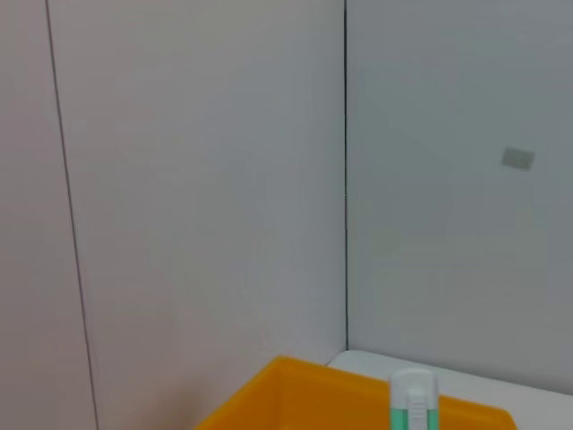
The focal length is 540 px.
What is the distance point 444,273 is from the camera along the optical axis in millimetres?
653

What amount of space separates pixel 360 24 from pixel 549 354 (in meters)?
0.432

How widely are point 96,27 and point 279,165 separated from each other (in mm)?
240

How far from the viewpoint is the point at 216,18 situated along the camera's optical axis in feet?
1.481

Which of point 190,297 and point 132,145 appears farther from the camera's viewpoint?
point 190,297

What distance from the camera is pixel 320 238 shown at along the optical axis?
0.644m

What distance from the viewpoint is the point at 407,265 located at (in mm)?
670

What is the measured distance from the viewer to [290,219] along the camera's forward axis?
0.580 meters

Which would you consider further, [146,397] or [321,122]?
[321,122]

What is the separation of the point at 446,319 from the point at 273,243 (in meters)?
0.253

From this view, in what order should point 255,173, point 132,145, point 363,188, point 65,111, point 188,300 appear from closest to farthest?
point 65,111
point 132,145
point 188,300
point 255,173
point 363,188

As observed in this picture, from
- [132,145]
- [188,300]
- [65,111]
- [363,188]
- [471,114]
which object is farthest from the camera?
[363,188]

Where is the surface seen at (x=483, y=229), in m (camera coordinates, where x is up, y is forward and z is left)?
(-0.014, 0.623, -0.230)

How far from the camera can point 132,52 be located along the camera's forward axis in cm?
38.3

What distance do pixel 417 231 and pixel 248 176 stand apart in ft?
0.822

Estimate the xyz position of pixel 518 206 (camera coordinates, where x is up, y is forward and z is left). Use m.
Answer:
(0.012, 0.602, -0.260)

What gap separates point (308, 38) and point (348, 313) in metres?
0.353

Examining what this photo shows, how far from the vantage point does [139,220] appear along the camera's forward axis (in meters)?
0.402

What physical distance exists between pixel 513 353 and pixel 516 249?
0.124 m

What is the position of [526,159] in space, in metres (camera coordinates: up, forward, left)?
(0.062, 0.589, -0.263)

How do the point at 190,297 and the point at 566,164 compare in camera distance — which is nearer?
the point at 190,297

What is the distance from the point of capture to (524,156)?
58.9 centimetres

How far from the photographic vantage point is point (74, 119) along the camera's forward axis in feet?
1.146
